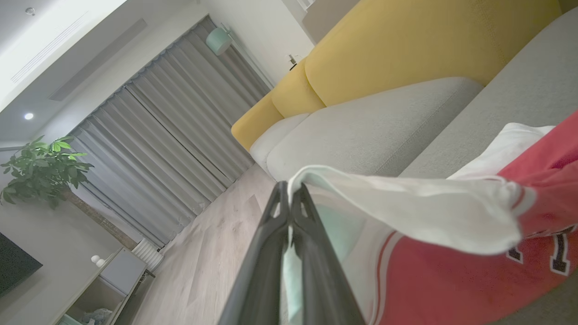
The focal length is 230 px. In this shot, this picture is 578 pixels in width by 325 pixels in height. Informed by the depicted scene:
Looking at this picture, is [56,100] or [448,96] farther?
[56,100]

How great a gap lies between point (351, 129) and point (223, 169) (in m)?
2.989

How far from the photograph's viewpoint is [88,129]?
9.739 ft

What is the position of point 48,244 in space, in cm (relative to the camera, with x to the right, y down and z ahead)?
(-229.6, 77.6, 200.2)

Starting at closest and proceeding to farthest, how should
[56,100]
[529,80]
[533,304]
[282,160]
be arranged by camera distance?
[533,304], [529,80], [282,160], [56,100]

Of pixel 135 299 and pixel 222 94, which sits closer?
pixel 135 299

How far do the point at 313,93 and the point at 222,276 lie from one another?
53.55 inches

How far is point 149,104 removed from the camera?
3.121m

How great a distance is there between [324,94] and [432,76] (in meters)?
0.791

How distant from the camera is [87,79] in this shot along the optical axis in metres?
2.790

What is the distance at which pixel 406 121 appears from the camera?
590 mm

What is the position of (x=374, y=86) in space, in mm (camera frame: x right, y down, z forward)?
(384, -342, 1017)

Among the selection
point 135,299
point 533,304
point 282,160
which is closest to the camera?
point 533,304

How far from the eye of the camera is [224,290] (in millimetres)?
1237

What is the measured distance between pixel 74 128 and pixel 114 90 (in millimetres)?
725

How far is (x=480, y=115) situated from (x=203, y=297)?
156.8 centimetres

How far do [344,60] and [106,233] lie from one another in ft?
10.554

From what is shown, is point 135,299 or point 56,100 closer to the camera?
point 135,299

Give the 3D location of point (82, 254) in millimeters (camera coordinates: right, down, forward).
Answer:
(-2144, 957, 2213)

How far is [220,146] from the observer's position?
3423 millimetres

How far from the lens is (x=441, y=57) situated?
66.8 centimetres

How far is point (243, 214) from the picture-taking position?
202.4cm

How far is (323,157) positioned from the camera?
75.2 centimetres
